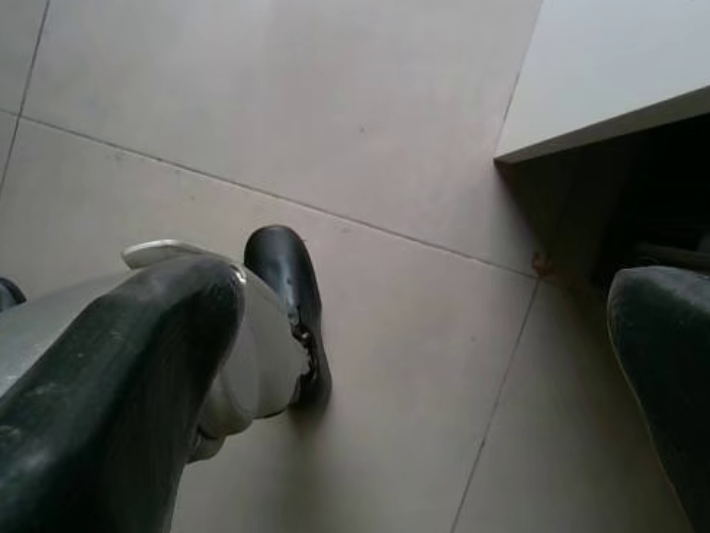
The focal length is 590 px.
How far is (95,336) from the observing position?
0.222ft

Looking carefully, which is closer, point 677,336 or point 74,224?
point 677,336

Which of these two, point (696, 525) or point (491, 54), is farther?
point (491, 54)

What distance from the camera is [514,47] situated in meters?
0.61

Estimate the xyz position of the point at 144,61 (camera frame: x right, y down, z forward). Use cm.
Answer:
(-22.7, -22.1, 63.0)

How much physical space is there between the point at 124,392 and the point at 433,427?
638 millimetres

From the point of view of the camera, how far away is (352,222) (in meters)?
0.65

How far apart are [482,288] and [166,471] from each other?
0.60 meters

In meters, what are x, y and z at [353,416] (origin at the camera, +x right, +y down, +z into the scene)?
(-0.001, 0.168, 0.666)

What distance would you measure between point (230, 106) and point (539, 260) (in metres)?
0.38

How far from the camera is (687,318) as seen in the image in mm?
79

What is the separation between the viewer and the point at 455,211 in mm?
638

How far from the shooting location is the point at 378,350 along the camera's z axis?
0.66 meters

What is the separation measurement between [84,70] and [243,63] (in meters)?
0.17

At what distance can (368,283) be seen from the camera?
652 millimetres

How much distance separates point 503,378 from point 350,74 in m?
0.38

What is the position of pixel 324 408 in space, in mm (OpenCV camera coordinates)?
(-34, 160, 667)

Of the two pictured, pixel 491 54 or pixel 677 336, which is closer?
pixel 677 336

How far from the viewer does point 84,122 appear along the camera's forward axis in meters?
0.64

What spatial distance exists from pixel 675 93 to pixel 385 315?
0.43 meters

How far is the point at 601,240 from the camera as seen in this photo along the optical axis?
630mm
